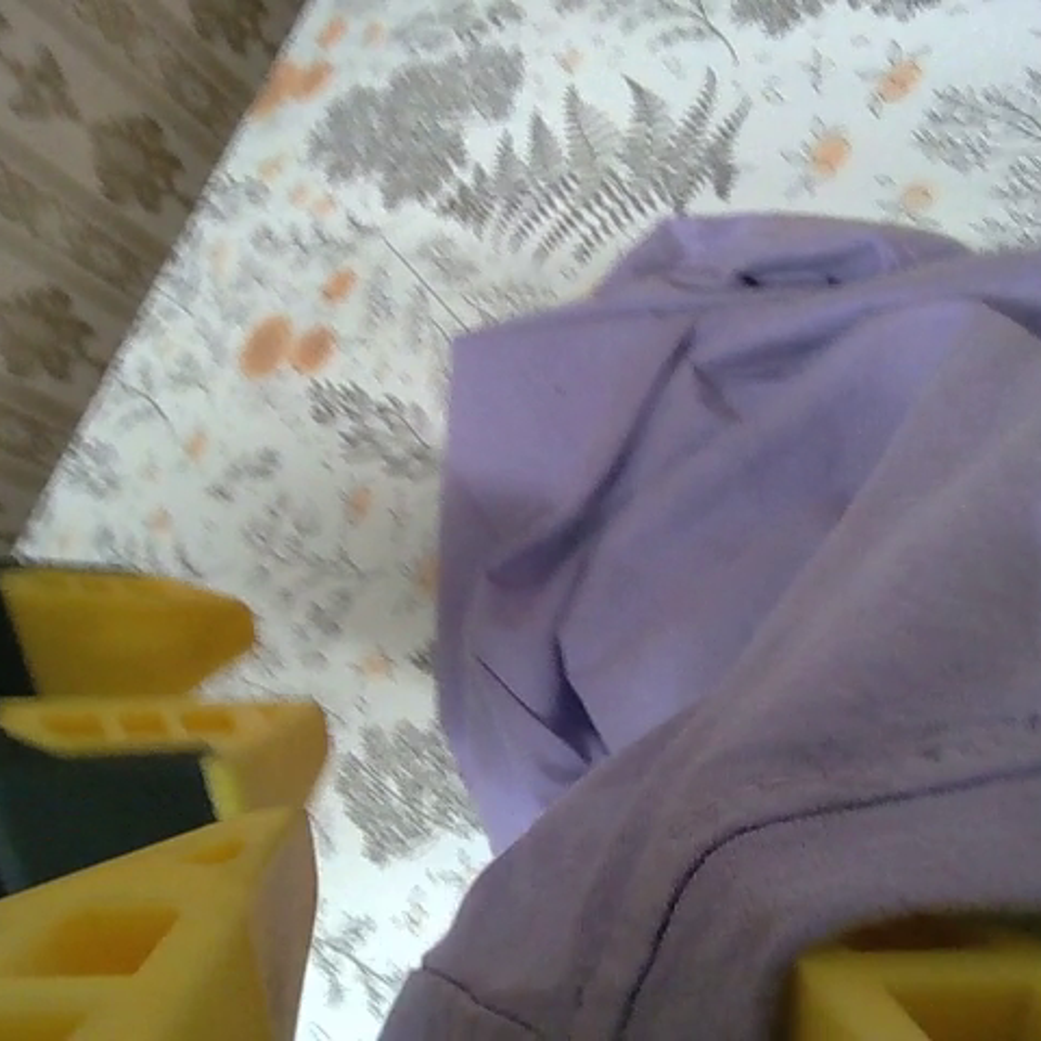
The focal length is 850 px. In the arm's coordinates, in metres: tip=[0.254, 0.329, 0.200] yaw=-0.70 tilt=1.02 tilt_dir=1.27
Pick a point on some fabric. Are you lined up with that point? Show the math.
Fabric: pixel (805, 486)
Spot straight below the gripper: (851, 894)
Error right in the picture ≈ 0.019 m, ignoring height (the point only appears left of the landing spot because of the viewpoint)
Error up in the picture ≈ 0.098 m
Picture right, in the arm's axes = (cos(yaw), sin(yaw)) = (cos(-0.70), sin(-0.70)) = (0.765, -0.644)
Picture up, in the arm's axes = (-sin(yaw), cos(yaw)) = (0.644, 0.765)
Move = error right · picture right + error up · picture up = 0.019 · (0.765, -0.644) + 0.098 · (0.644, 0.765) = (0.078, 0.063) m
Goal = tip + move = (0.254, 0.329) + (0.078, 0.063) = (0.332, 0.392) m
Distance to move = √(0.078² + 0.063²) = 0.100 m
Lined up (within 0.02 m)? 0.100 ≥ 0.02, so no
